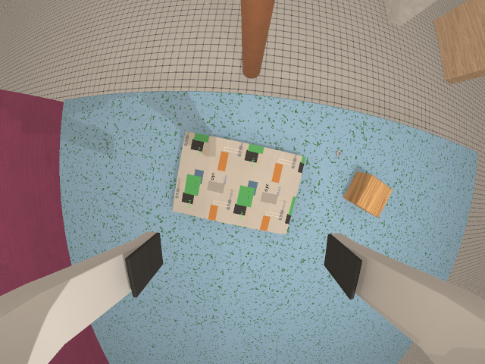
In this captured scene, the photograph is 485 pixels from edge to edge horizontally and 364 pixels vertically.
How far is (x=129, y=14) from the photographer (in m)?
0.912

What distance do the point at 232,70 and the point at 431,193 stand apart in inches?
39.01

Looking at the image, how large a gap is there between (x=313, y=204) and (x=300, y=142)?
0.389 feet

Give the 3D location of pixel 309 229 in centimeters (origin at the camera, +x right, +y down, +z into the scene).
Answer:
(13.0, 9.3, 39.7)

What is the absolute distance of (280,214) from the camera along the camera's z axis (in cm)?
36.9

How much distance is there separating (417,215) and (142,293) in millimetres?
693

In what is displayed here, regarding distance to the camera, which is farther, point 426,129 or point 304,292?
point 426,129

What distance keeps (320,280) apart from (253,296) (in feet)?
0.496

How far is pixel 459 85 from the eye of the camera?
933 millimetres

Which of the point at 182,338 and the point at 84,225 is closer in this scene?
the point at 84,225

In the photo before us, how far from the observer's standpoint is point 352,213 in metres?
0.392

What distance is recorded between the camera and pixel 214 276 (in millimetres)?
414

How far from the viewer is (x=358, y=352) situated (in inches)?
18.17

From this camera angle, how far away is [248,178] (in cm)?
36.0

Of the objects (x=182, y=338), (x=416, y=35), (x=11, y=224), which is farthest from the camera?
(x=416, y=35)

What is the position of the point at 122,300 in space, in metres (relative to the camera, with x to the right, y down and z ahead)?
(-0.308, 0.304, 0.431)

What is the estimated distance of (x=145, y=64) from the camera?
969 millimetres

